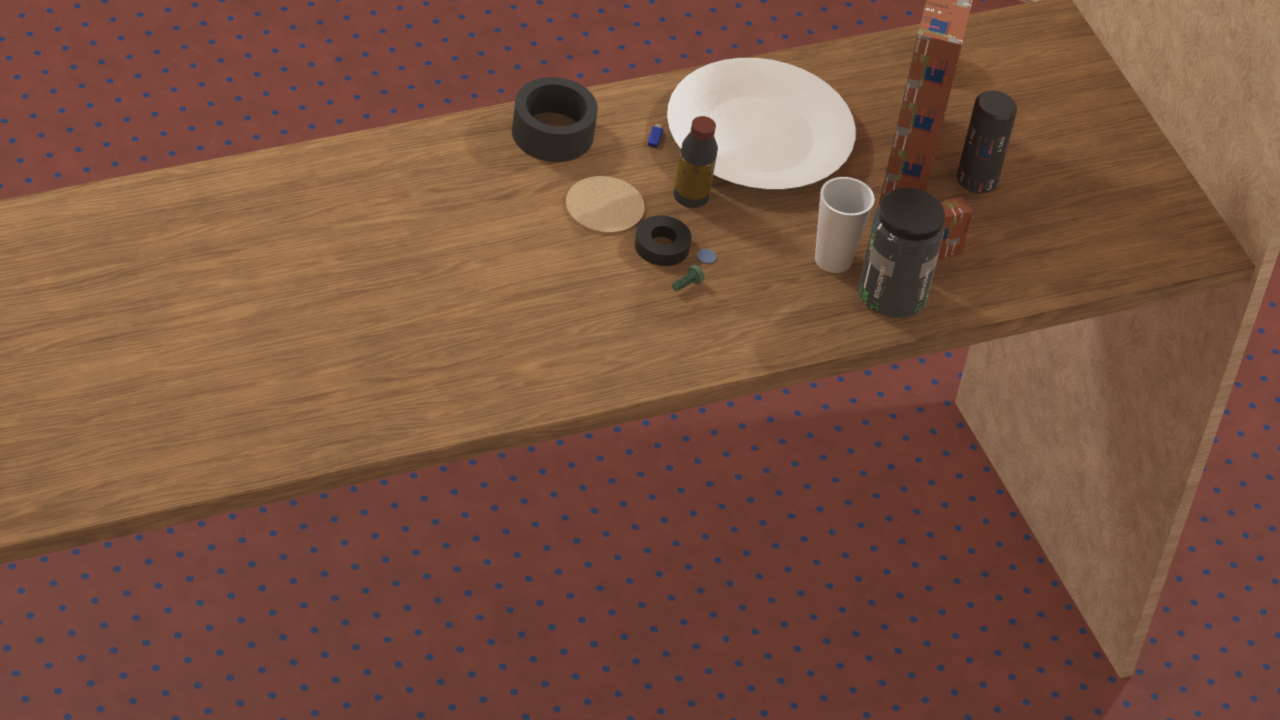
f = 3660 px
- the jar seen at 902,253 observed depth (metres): 4.33
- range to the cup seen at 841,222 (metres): 4.39
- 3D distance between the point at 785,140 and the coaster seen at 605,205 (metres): 0.27
